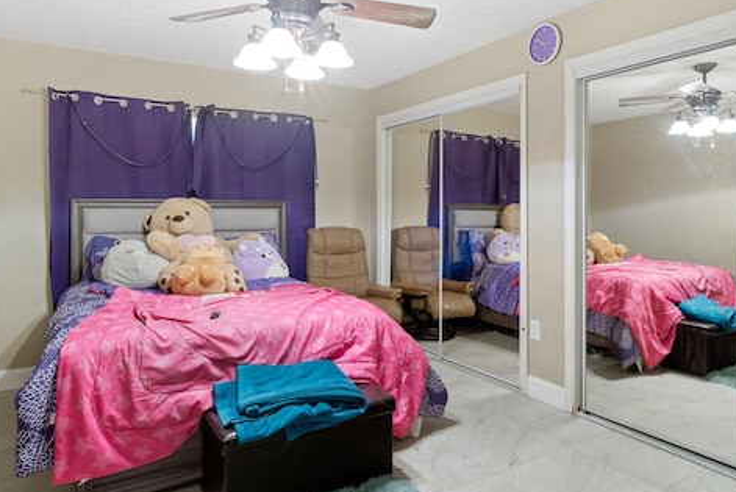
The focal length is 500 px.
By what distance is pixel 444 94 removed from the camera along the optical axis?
394 centimetres

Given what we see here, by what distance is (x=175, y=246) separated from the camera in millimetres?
3734

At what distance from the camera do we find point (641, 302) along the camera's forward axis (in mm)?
2851

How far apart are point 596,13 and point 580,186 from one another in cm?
100

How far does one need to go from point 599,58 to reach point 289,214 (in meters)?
2.88

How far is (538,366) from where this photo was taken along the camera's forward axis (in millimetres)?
3185

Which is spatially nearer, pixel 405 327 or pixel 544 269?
pixel 544 269

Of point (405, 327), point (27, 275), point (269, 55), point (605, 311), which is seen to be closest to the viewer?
point (269, 55)

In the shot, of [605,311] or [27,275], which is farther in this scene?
[27,275]

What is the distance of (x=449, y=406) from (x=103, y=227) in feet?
9.26

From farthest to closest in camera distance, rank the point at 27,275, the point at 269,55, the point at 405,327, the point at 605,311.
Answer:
the point at 405,327
the point at 27,275
the point at 605,311
the point at 269,55

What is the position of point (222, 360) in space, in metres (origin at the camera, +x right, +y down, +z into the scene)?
(-0.66, 0.51, 2.40)

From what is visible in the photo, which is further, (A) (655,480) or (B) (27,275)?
(B) (27,275)

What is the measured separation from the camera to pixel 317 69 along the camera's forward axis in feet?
8.19

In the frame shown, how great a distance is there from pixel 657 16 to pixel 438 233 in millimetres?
2297

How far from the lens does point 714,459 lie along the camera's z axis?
7.70 ft

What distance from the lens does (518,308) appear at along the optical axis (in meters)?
3.40

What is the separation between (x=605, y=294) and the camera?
294cm

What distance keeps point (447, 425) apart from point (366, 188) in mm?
2737

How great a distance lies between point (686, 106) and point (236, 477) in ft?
8.71

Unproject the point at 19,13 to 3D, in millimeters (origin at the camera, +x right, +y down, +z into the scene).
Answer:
(-2127, -1435, 3160)

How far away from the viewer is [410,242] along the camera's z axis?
457 cm

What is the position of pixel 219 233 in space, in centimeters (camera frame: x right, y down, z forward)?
(-122, -11, 429)
